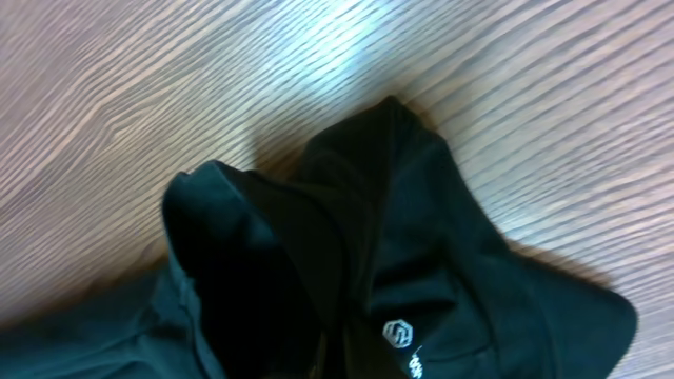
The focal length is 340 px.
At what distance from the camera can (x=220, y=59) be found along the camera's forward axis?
8.78 inches

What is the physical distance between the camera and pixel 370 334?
68 millimetres

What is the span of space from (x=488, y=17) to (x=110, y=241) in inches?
12.86

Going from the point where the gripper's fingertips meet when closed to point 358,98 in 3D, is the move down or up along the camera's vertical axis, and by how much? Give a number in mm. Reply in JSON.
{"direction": "up", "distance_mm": 92}

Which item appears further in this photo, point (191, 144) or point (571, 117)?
point (191, 144)

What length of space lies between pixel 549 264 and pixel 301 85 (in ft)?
0.697

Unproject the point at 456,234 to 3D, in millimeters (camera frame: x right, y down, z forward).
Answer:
(85, 32, 236)

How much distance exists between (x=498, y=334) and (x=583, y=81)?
0.593 ft

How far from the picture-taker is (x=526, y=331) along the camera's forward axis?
9.85 inches

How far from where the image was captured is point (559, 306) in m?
0.242

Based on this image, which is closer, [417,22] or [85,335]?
[417,22]

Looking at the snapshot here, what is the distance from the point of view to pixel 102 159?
0.261 meters

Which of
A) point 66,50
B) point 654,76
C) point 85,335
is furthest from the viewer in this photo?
point 85,335

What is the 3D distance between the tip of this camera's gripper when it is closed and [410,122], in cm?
15.2

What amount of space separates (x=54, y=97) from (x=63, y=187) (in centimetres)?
7.3

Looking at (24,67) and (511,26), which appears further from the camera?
(24,67)

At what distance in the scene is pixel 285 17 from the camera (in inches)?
8.21

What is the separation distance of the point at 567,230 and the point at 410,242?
10.6cm

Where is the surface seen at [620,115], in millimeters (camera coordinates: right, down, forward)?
(171, -43, 202)

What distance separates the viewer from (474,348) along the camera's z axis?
0.256 metres

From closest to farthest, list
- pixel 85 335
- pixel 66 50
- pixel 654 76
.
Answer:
pixel 654 76
pixel 66 50
pixel 85 335

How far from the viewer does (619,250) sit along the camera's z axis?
23.0 cm

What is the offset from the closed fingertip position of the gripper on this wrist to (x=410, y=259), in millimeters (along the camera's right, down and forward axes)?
(55, 16, 150)

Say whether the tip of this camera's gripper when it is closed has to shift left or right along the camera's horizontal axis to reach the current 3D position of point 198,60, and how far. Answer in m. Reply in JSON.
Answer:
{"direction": "left", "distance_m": 0.090}

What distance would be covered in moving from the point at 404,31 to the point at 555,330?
0.768 feet

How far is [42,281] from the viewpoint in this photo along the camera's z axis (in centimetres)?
31.4

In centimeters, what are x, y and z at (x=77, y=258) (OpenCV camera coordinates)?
(-22.7, 6.2, 29.9)
